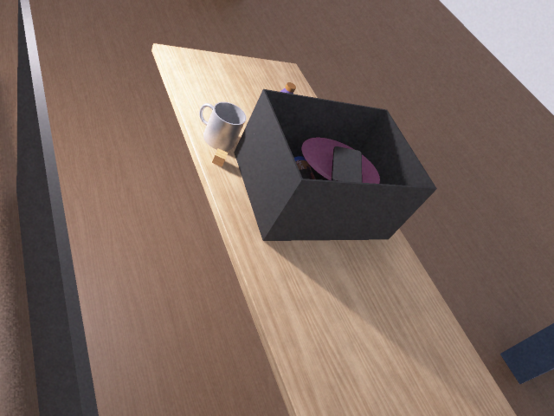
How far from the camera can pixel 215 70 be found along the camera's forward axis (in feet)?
4.912

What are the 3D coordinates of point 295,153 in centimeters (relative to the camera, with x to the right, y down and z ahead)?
(5.5, -15.9, 134.8)

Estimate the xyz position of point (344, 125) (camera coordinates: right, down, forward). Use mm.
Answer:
(194, -236, 1311)

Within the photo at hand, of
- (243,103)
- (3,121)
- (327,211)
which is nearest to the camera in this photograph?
(327,211)

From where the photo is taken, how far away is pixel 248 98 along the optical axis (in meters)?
1.470

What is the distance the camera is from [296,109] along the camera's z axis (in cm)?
120.6

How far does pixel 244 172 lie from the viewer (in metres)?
1.208

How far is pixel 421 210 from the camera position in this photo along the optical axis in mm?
2756

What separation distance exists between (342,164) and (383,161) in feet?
0.671

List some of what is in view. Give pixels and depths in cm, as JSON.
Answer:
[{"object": "mug", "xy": [221, 129], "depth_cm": 120.3}, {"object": "phone", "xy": [346, 165], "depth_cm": 117.1}]

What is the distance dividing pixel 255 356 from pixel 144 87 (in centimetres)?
154.7

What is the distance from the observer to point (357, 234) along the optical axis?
3.999 ft

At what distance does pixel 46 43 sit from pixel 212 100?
148.8 cm

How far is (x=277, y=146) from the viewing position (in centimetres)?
105.3

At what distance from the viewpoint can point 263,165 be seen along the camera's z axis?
1112 millimetres

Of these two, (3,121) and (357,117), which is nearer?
(357,117)

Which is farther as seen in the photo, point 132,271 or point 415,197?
point 132,271

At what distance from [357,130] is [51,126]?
1.411 metres
